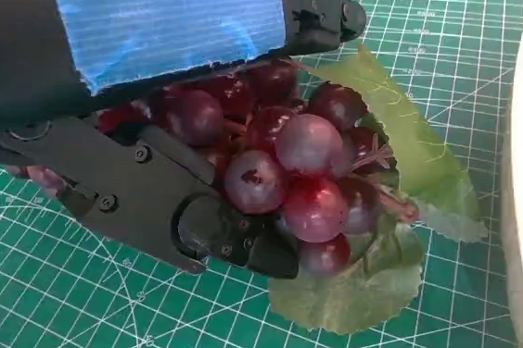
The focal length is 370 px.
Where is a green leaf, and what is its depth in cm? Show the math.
Location: (348, 303)
Edges: (293, 320), (422, 247)
Span in the image = sqrt((422 - 293)**2 + (320 - 247)**2) = 148 px
Actual span ~ 5.2 cm
Distance from the camera = focal length * actual span / span in the image = 370 * 5.2 / 148 = 13.0 cm
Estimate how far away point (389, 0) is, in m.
0.220
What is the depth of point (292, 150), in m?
0.104
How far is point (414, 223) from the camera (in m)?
0.135
